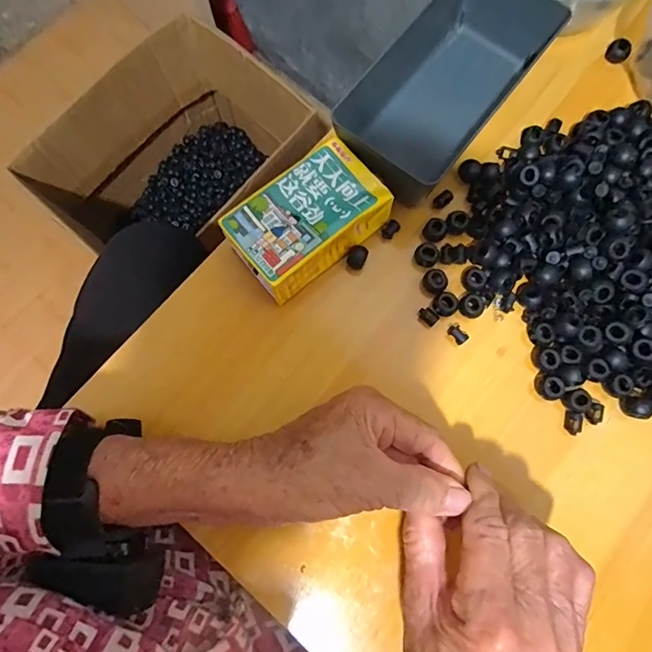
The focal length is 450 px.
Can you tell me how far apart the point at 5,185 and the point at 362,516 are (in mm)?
1011

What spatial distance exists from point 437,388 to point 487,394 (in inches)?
1.44

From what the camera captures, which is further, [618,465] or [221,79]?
[221,79]

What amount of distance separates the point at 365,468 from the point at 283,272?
0.137 meters

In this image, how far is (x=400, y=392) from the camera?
1.052 ft

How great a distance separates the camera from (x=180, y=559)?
1.056ft

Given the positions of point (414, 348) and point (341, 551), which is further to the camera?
point (414, 348)

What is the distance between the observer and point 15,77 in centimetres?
100.3

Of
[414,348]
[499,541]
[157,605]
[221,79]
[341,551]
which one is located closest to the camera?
[499,541]

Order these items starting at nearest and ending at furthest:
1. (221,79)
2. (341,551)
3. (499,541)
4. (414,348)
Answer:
(499,541), (341,551), (414,348), (221,79)

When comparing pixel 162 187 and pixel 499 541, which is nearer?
pixel 499 541

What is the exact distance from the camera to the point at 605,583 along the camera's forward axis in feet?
0.969

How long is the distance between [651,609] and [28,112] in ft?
4.370

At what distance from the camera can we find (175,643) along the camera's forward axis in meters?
0.259

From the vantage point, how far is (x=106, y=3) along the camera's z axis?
3.436 feet

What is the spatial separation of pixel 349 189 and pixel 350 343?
10.9 cm

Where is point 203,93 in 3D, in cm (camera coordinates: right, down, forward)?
(-22.1, -41.8, 81.4)

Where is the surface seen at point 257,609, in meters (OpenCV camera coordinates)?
(-0.047, 0.194, 0.309)

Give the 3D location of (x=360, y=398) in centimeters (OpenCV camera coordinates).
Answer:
(1.9, 4.0, 25.0)

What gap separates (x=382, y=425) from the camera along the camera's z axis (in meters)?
0.247

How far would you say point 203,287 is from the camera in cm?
33.6

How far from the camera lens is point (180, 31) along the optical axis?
0.714 m

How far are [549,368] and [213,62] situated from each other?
757mm
